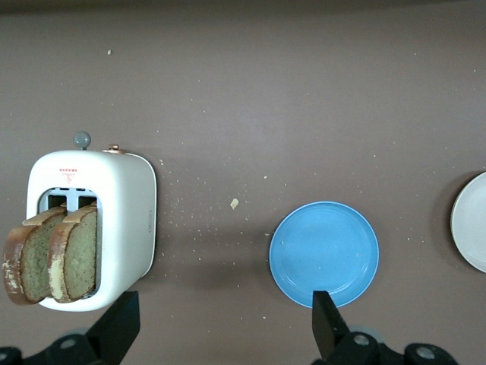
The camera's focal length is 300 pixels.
- In this photo, which way must the bread slice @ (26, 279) travel vertically to reach the toaster: up or down?
[a] up
[b] down
- a
- Along the horizontal axis, is the end effector left of the toaster?
[a] Yes
[b] No
- b
- On which side of the bread slice do the gripper's jaws appear in the photo, left or right?
[a] right
[b] left
- a
- Is the blue plate @ (324, 243) located left or right of the gripper in the camera view?
[a] right
[b] left
- a
- In the displayed image, does the blue plate @ (324, 243) lie down or up relative to the toaster?
[a] up
[b] down
- b
